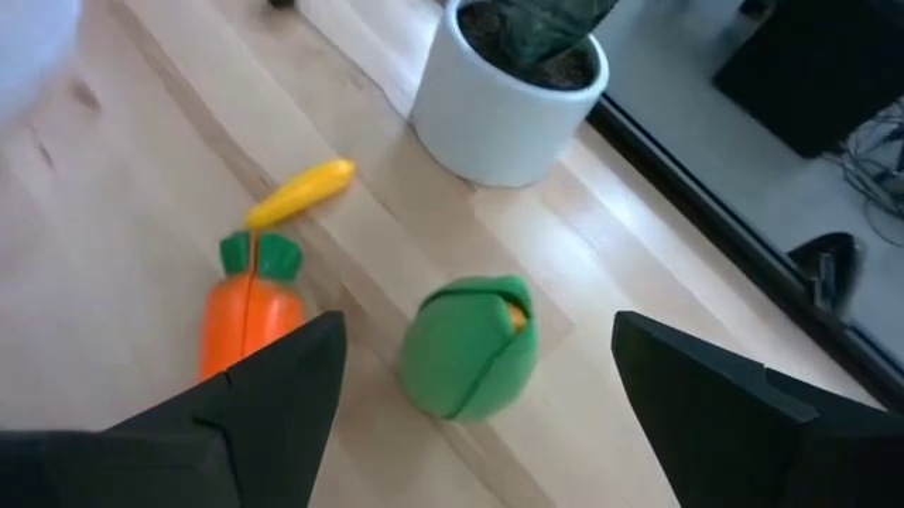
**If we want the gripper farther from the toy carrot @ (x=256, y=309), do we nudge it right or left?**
right

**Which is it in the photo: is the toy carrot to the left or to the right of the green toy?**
left

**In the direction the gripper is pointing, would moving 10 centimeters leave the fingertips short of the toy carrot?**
No.

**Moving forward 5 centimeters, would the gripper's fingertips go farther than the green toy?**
Yes.

